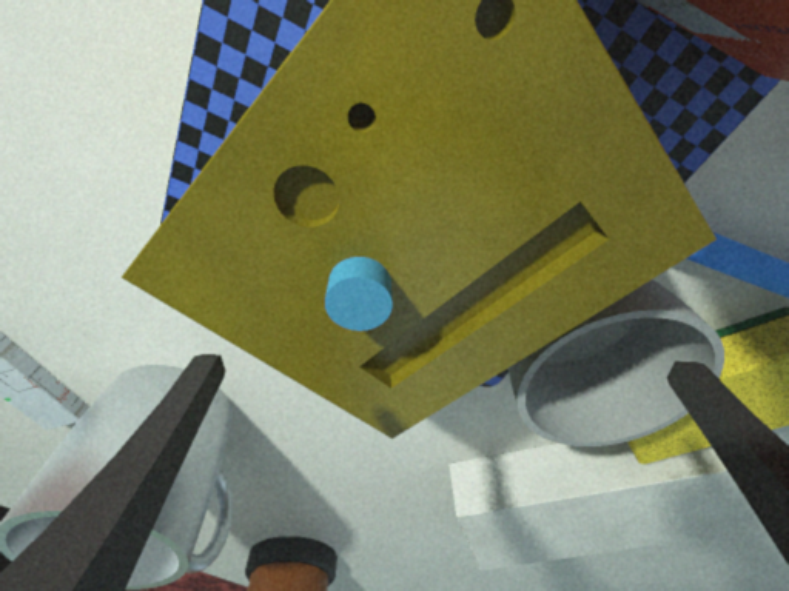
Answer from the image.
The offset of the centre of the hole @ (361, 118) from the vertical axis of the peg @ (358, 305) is 5.2 centimetres.
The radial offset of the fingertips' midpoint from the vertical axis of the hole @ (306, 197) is 4.5 centimetres.
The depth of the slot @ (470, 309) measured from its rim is 0.7 centimetres.
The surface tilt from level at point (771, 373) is 0 deg.
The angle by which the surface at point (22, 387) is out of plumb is 89 deg.
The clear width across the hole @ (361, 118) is 0.7 centimetres.
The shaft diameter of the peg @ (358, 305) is 2.1 centimetres.
